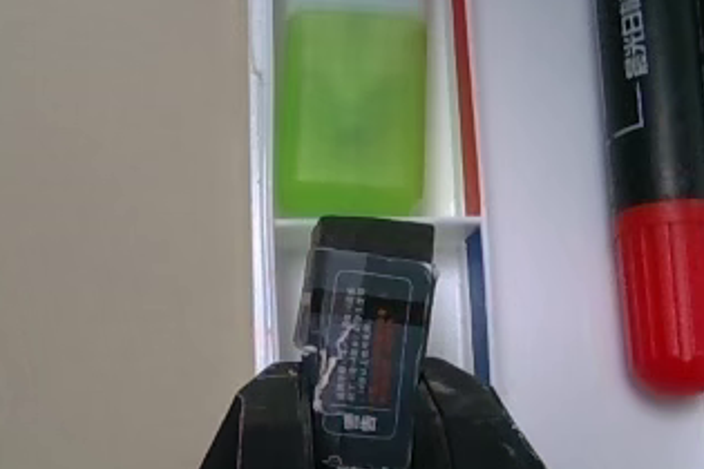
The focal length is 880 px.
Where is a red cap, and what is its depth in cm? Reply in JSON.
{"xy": [671, 240], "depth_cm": 15.2}
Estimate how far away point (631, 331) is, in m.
0.155
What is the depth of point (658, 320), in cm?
15.2
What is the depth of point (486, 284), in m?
0.155
